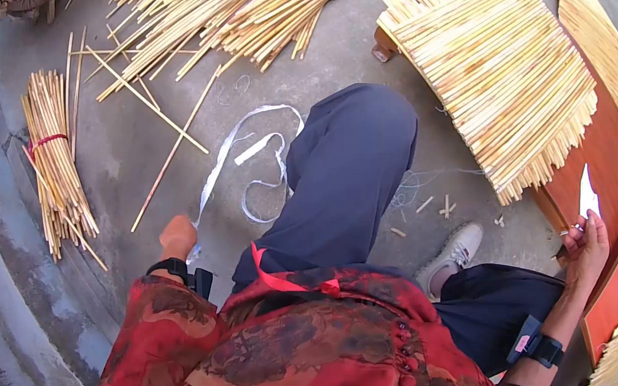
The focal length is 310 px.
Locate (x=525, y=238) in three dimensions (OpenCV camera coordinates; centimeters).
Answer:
(64.0, 13.9, 72.4)

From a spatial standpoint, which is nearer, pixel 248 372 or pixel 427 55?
pixel 248 372

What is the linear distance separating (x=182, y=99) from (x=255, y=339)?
0.712m

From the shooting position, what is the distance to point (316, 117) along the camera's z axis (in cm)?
40.1

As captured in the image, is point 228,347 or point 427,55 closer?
point 228,347

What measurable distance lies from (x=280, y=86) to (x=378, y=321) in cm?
63.5

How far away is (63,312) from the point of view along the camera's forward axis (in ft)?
2.079

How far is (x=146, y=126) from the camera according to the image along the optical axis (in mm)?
751

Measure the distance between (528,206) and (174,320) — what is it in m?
0.915

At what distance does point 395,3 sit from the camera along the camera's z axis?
51.8 centimetres

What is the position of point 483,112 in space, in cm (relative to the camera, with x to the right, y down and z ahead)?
(35.0, -15.1, 51.9)

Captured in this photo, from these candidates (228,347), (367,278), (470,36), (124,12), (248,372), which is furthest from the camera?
(124,12)

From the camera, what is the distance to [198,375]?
0.589ft

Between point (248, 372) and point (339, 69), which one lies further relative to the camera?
point (339, 69)

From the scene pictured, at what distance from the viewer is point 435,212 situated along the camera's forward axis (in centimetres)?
74.3

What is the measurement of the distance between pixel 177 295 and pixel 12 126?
109.9 cm

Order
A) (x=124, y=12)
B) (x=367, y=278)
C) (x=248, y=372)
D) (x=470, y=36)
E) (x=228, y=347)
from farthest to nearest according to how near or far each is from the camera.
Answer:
(x=124, y=12) → (x=470, y=36) → (x=367, y=278) → (x=228, y=347) → (x=248, y=372)

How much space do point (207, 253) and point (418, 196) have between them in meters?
0.570

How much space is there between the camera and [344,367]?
199mm

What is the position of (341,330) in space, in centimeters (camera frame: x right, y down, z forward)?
(2.9, 11.2, 23.1)

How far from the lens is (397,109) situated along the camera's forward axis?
331 mm

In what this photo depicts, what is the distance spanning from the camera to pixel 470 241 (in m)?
0.691

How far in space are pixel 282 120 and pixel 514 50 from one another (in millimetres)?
593
